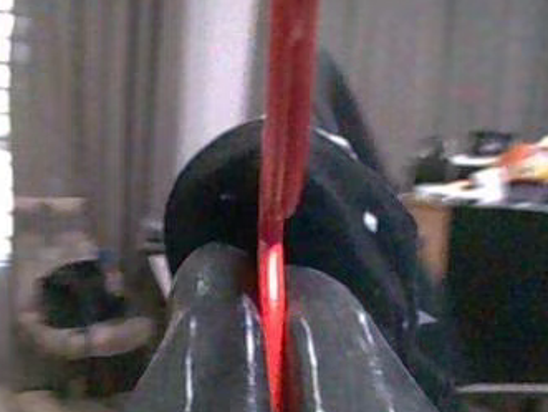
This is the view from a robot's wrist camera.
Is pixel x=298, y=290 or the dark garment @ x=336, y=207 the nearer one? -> pixel x=298, y=290
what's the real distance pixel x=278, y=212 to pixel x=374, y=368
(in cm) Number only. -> 2.3
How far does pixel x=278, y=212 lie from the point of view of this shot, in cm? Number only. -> 8.2
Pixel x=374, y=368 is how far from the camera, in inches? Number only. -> 2.6
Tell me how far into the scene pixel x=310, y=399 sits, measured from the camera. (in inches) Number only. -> 2.5
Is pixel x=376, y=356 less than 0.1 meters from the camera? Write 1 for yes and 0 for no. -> 1
